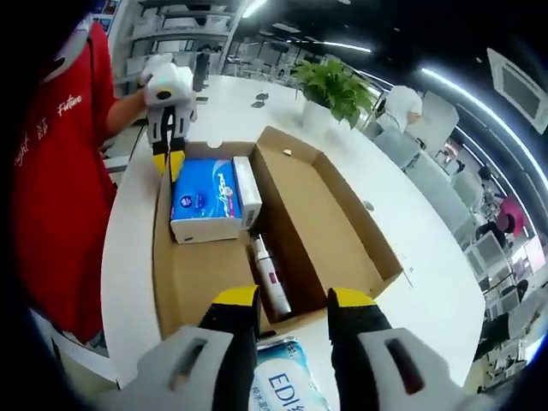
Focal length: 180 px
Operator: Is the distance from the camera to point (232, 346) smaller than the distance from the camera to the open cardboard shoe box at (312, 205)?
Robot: Yes
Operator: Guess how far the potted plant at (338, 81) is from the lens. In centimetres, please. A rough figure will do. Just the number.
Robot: 55
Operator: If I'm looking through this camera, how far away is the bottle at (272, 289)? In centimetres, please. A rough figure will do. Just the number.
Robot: 20
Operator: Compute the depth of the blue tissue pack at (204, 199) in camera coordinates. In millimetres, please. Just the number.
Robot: 222
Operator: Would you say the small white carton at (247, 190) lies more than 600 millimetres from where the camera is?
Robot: No
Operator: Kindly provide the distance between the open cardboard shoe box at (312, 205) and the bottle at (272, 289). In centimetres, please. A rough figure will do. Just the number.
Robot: 14
